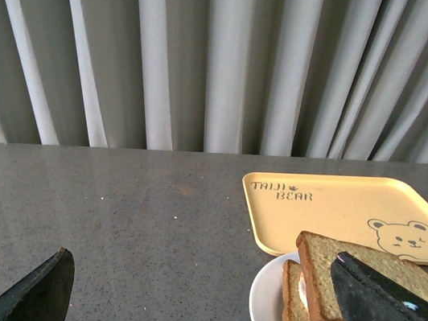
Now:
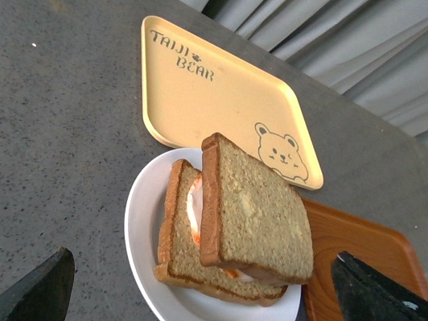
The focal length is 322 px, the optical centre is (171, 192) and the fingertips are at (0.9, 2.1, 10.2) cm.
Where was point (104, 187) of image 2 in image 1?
[236, 295]
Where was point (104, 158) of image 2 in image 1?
[232, 275]
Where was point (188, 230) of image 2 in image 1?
[305, 311]
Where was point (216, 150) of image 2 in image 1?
[304, 243]
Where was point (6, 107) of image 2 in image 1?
[164, 256]
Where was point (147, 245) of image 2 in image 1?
out of view
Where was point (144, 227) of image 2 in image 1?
[268, 315]
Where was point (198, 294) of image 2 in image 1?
out of view
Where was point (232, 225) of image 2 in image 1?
[331, 293]
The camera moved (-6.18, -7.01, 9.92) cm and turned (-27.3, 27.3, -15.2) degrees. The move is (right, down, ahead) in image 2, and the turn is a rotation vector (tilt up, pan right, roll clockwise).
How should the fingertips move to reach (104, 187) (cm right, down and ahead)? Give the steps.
Match in image 1: (236, 295)
Lens distortion: small
With the camera's turn undone = (236, 295) rotated by (27.3, -27.3, 15.2) degrees = (70, 129)
Shift in y = 129 - 187 = -58 px
Pixels from centre = 129 - 192 = -63 px
Depth = (focal length * move down - pixels from centre * move ahead) / shift = (322 * (-7.01) - (-63) * 9.92) / (-58) = (-2257.22 - (-624.96)) / (-58) = -1632.26 / (-58) = 28.1 cm
Right of the camera = (x - centre x) * depth / focal length = (104 - 171) * 28.1 / 322 = -5.8 cm
Down from the camera = (y - centre y) * depth / focal length = (187 - 192) * 28.1 / 322 = -0.4 cm
From the fingertips = (right, down, depth) - fingertips = (-5.8, -0.4, 28.1) - (0.9, 2.1, 10.2) = (-6.7, -2.5, 17.9) cm
Between the fingers? no
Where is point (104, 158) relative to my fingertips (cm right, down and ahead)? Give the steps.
Match in image 1: (232, 275)
Lens distortion: small
With the camera's turn undone = (232, 275) rotated by (27.3, -27.3, 15.2) degrees = (71, 109)
Shift in y = 109 - 158 = -49 px
Pixels from centre = 109 - 192 = -83 px
Depth = (focal length * move down - pixels from centre * move ahead) / shift = (322 * (-7.01) - (-83) * 9.92) / (-49) = (-2257.22 - (-823.36)) / (-49) = -1433.86 / (-49) = 29.3 cm
Right of the camera = (x - centre x) * depth / focal length = (104 - 171) * 29.3 / 322 = -6.1 cm
Down from the camera = (y - centre y) * depth / focal length = (158 - 192) * 29.3 / 322 = -3.1 cm
From the fingertips = (right, down, depth) - fingertips = (-6.1, -3.1, 29.3) - (0.9, 2.1, 10.2) = (-7.0, -5.2, 19.1) cm
Between the fingers? no
